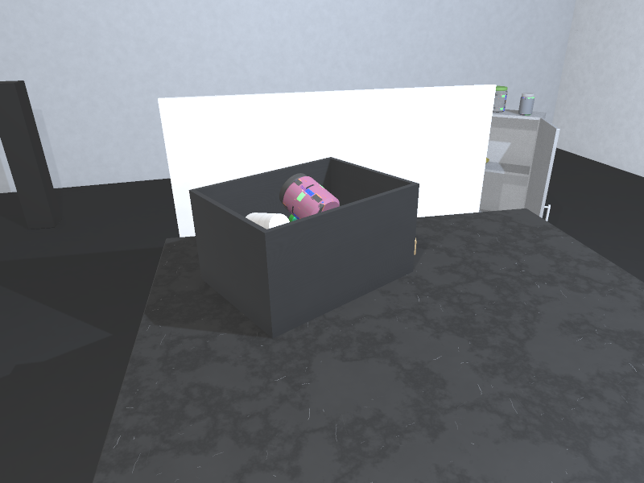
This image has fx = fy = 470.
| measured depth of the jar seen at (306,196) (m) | 0.95 |
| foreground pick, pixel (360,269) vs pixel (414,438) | pixel (414,438) |
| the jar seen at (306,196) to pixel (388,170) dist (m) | 0.79 |
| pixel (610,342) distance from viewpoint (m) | 0.86 |
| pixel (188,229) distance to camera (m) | 1.63 |
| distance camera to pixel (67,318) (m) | 2.27 |
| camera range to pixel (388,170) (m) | 1.67 |
